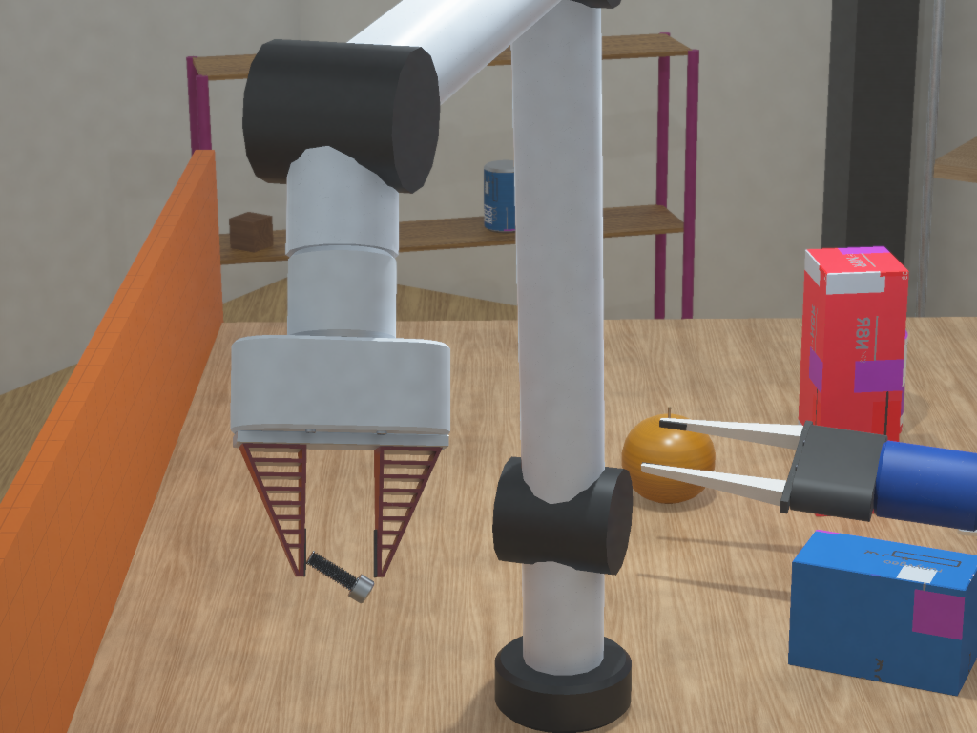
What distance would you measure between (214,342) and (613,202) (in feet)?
9.493

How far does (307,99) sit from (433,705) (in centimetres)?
57.3

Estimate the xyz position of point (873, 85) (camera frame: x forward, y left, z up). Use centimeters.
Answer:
(432.8, -77.5, 56.6)

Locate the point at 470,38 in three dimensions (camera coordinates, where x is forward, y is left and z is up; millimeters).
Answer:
(1126, 9, 172)

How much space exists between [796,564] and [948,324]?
0.820 m

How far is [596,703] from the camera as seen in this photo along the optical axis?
1428 millimetres

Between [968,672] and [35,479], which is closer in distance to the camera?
[35,479]

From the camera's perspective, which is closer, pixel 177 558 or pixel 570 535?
pixel 570 535

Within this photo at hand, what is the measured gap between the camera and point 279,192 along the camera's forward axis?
5.412 metres

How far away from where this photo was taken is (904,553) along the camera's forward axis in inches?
59.40

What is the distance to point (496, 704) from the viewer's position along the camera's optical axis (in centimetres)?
146.3

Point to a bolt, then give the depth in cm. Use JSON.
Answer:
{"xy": [338, 575], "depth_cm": 102.6}

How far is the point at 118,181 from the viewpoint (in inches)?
192.54

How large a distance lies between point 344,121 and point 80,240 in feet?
12.751

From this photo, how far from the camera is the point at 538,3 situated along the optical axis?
120.2cm

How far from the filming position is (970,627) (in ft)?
4.888

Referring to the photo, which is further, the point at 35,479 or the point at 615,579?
the point at 615,579

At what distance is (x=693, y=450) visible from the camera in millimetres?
1768
